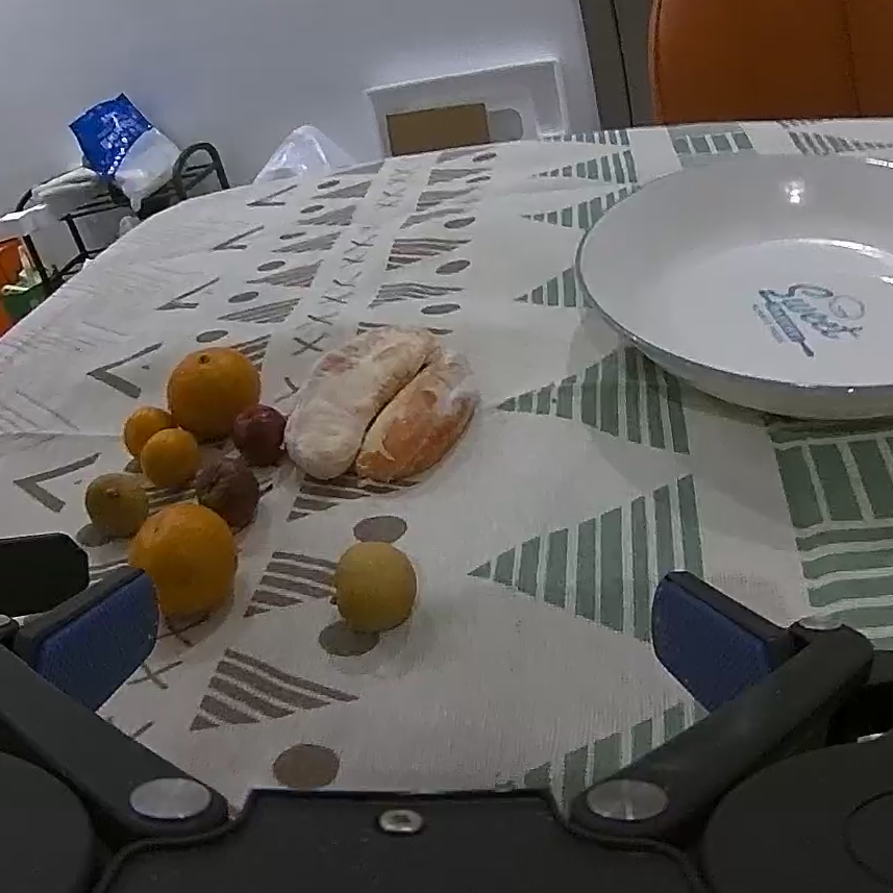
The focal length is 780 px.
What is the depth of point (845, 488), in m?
0.23
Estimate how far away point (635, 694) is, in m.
0.19
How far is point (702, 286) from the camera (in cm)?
33.3
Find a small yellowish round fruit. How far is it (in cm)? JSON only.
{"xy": [375, 587], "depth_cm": 22.3}
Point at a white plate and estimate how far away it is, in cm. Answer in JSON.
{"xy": [792, 286], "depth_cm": 31.8}
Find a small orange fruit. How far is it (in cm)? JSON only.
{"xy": [213, 385], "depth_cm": 32.9}
